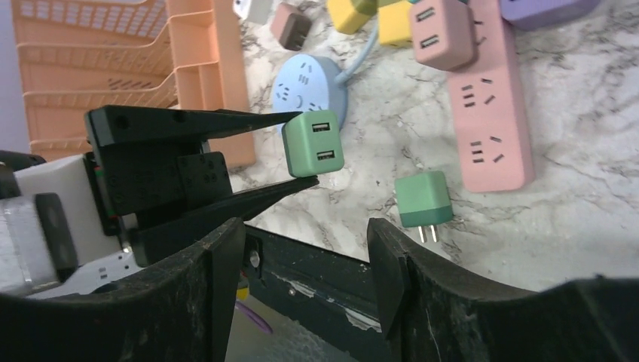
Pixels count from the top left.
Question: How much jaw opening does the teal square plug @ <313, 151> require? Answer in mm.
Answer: 39 mm

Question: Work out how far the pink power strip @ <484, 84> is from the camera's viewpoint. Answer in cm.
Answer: 23.1 cm

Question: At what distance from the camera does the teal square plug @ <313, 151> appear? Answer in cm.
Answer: 20.5 cm

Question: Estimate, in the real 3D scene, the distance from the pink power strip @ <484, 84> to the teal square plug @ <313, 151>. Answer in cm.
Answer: 13.3 cm

